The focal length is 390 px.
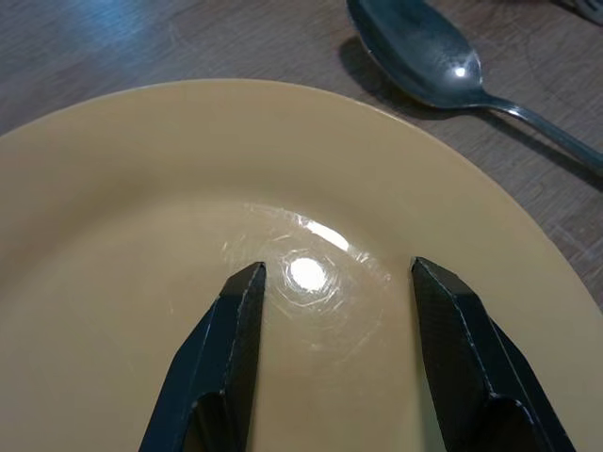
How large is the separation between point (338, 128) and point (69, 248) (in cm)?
8.8

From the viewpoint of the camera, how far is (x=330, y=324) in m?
0.109

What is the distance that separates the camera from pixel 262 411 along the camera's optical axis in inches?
3.81

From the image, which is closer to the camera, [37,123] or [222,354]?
[222,354]

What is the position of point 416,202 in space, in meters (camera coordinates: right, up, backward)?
(0.032, 0.007, -0.116)

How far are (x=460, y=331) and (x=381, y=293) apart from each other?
0.035 m

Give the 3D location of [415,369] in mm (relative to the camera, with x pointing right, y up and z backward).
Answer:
(29, -38, -105)

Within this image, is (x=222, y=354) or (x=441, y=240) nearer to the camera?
(x=222, y=354)

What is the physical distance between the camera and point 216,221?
12.1 centimetres

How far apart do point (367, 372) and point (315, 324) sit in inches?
0.74

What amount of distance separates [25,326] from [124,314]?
29 mm

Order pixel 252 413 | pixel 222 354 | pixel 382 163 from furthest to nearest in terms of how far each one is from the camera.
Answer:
pixel 382 163
pixel 252 413
pixel 222 354

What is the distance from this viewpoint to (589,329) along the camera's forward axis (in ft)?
0.308

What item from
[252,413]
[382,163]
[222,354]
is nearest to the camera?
[222,354]

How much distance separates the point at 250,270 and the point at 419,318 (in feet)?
0.161

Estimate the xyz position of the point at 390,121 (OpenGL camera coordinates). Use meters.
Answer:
(0.026, 0.033, -0.121)

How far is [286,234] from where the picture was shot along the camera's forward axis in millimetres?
120

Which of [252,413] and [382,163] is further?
[382,163]

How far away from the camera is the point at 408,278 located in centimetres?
11.5

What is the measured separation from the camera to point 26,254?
108 mm

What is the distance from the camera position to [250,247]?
11.8 cm

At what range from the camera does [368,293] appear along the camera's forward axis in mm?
114

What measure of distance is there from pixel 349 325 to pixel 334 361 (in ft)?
0.035
